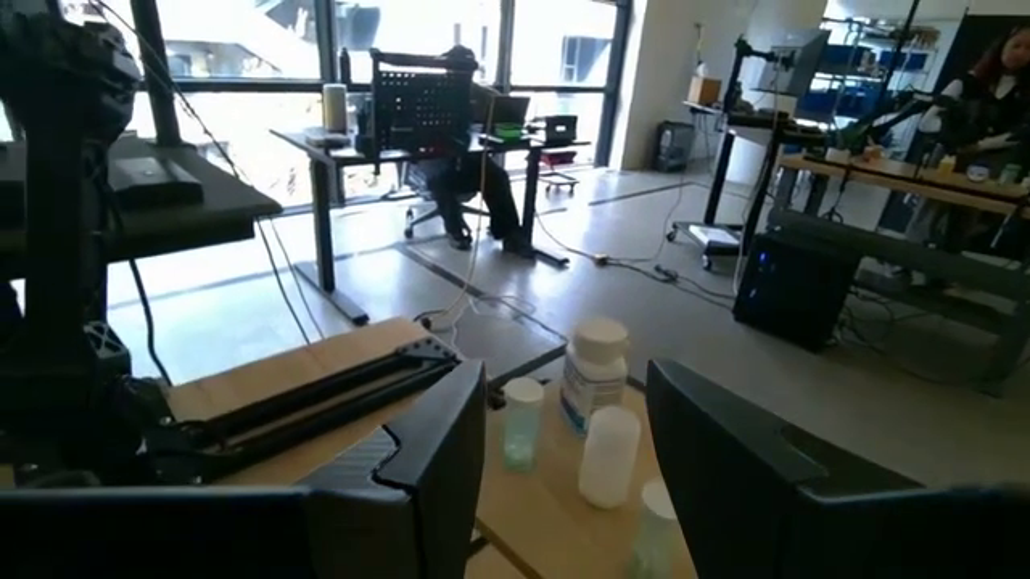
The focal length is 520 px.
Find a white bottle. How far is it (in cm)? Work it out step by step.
Position in the image: (613, 439)
Edge pixels: (598, 507), (619, 408)
Span in pixels = sqrt((619 - 598)**2 + (507 - 408)**2) = 101 px
Real span ~ 6.8 cm
Depth = focal length * real span / span in pixels = 520 * 6.8 / 101 = 35.0 cm
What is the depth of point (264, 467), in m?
0.54
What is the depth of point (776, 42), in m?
3.11
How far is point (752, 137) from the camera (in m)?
3.19
